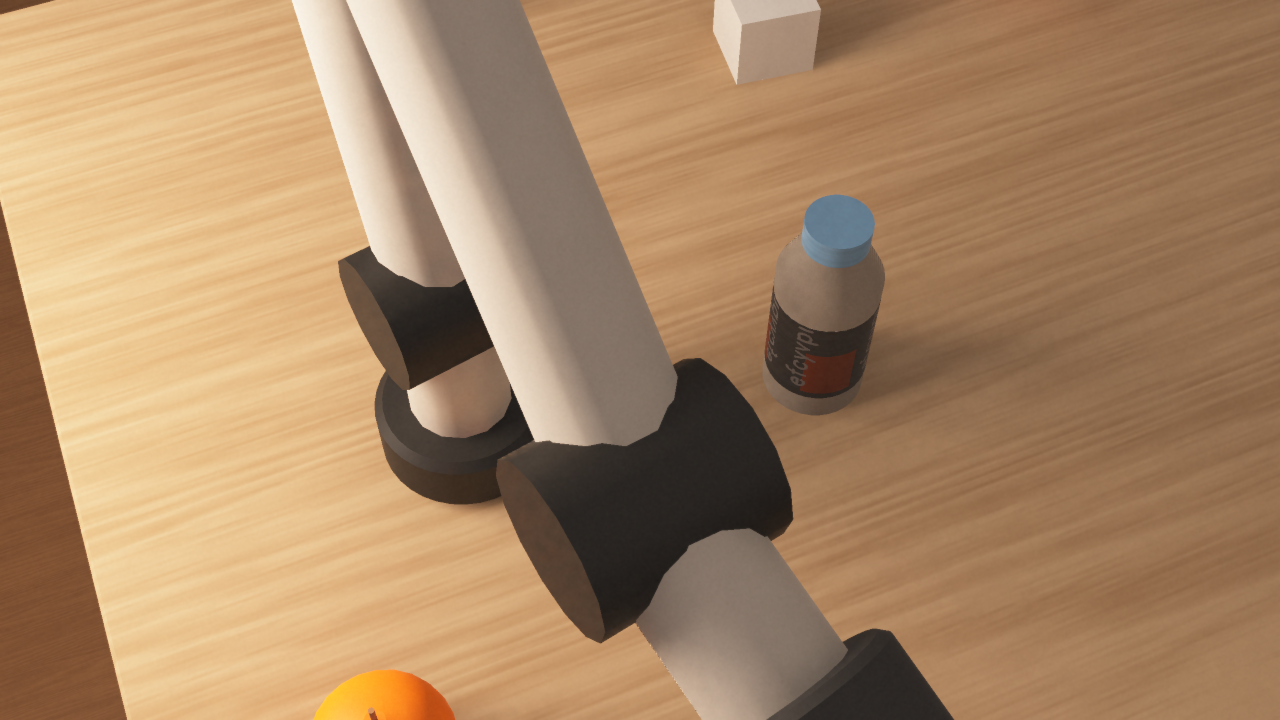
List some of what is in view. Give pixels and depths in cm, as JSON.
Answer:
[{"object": "block", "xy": [766, 36], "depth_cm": 83.1}]

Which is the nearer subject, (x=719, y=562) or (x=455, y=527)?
(x=719, y=562)

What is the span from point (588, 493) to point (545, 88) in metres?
0.114

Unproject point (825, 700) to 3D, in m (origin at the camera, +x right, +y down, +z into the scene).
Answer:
(0.049, 0.091, 0.407)

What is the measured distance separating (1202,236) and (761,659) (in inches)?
18.86

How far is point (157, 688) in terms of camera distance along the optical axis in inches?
25.60

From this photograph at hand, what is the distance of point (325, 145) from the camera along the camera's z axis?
2.714 feet

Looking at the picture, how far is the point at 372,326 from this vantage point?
0.623 meters

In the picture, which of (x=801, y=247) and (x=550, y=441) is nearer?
(x=550, y=441)

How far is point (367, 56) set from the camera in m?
0.527

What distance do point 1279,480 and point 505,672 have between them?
36.9 centimetres

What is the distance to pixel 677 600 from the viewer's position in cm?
42.5

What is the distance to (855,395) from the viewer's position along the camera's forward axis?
0.735 meters

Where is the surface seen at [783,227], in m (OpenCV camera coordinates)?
(0.075, -0.069, 0.797)

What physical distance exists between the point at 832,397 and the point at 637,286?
0.297 metres

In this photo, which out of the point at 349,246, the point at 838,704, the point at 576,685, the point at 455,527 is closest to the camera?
the point at 838,704

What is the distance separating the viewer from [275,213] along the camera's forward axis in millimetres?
800

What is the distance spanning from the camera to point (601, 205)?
437 millimetres
